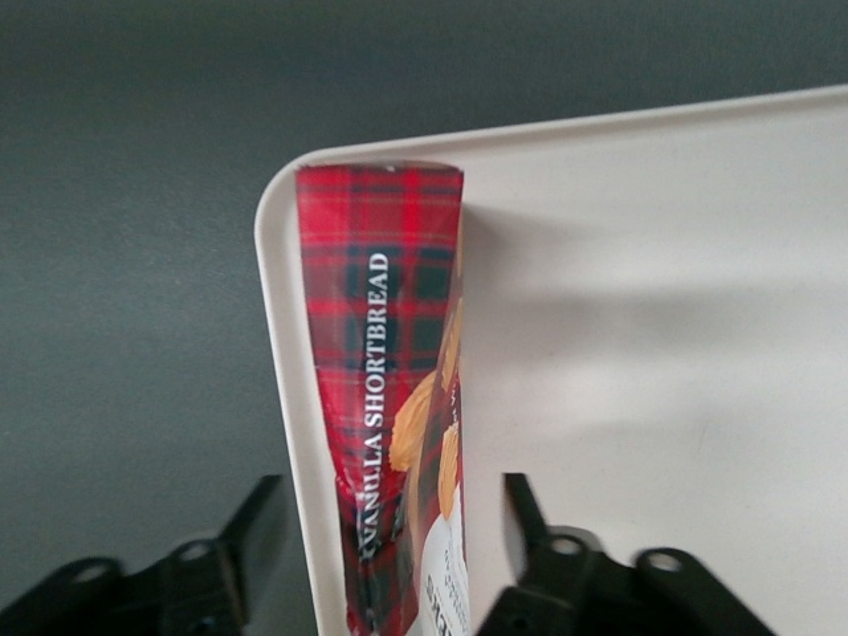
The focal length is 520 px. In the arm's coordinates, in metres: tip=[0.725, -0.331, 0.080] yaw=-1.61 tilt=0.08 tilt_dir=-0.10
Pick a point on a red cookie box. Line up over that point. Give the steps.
Red cookie box: at (391, 424)
Where the gripper would land: (389, 489)
Offset right in the image ≈ 0.004 m
Offset up in the image ≈ 0.031 m
Image right, in the arm's axes = (cos(yaw), sin(yaw)) = (cos(-1.61), sin(-1.61)) = (-0.039, -0.999)
Image up, in the arm's axes = (-sin(yaw), cos(yaw)) = (0.999, -0.039)
Move = offset right × image right + offset up × image up = 0.004 × (-0.039, -0.999) + 0.031 × (0.999, -0.039) = (0.031, -0.005) m
Target = tip + move = (0.725, -0.331) + (0.031, -0.005) = (0.756, -0.336) m
Length of the move = √(0.031² + (-0.005)²) = 0.031 m
Lined up to begin with (within 0.02 m)? 0.031 ≥ 0.02, so no
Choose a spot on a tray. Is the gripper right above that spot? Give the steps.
Tray: at (663, 331)
Where the gripper would land: (389, 489)
Offset right in the image ≈ 0.118 m
Offset up in the image ≈ 0.042 m
Image right, in the arm's axes = (cos(yaw), sin(yaw)) = (cos(-1.61), sin(-1.61)) = (-0.039, -0.999)
Image up, in the arm's axes = (-sin(yaw), cos(yaw)) = (0.999, -0.039)
Move = offset right × image right + offset up × image up = 0.118 × (-0.039, -0.999) + 0.042 × (0.999, -0.039) = (0.037, -0.120) m
Target = tip + move = (0.725, -0.331) + (0.037, -0.120) = (0.762, -0.451) m
Length of the move = √(0.037² + (-0.120)²) = 0.126 m
Lined up (within 0.02 m)? 0.126 ≥ 0.02, so no
